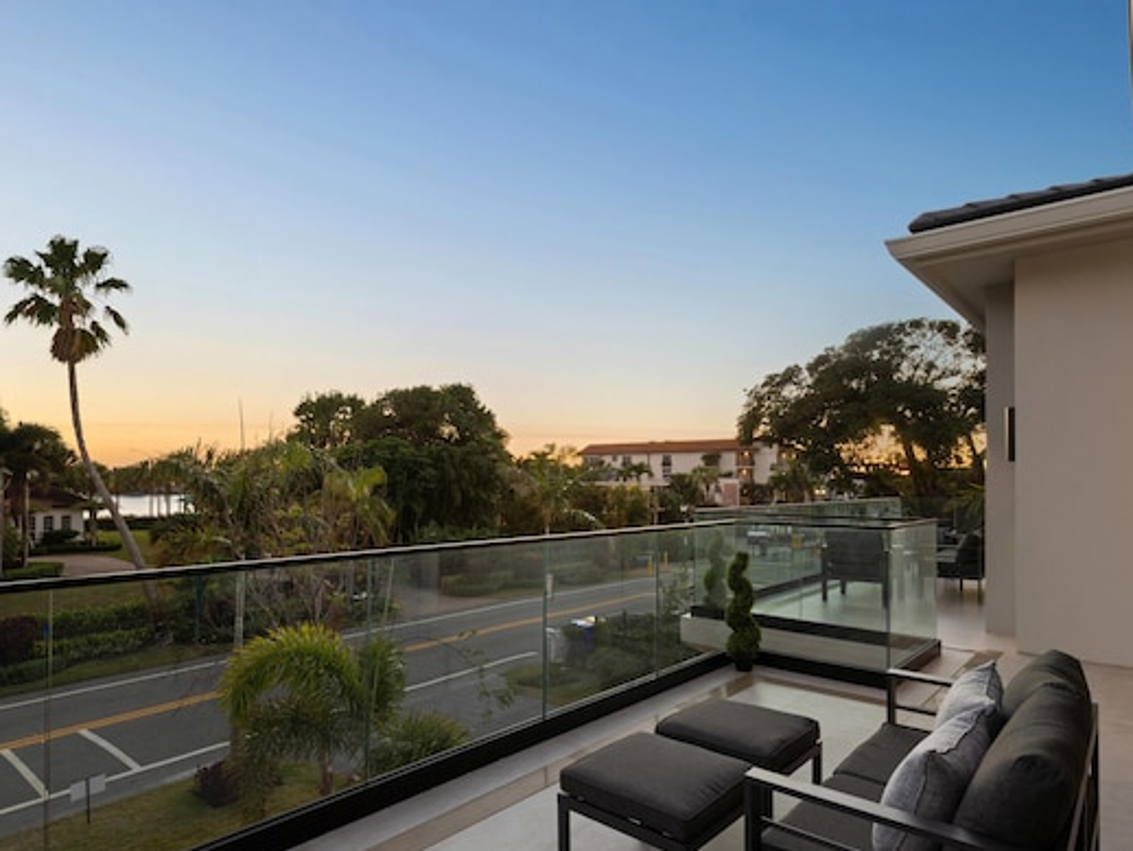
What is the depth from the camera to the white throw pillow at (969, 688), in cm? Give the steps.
Edges: (937, 708), (1003, 690)
True size parallel to the image plane ≈ 21.0 cm
Apparent size = √((1003 − 937)² + (708 − 690)²) = 68 px
Focal length ≈ 680 px
Depth = focal length × true size / apparent size = 680 × 21.0 / 68 = 210.0 cm
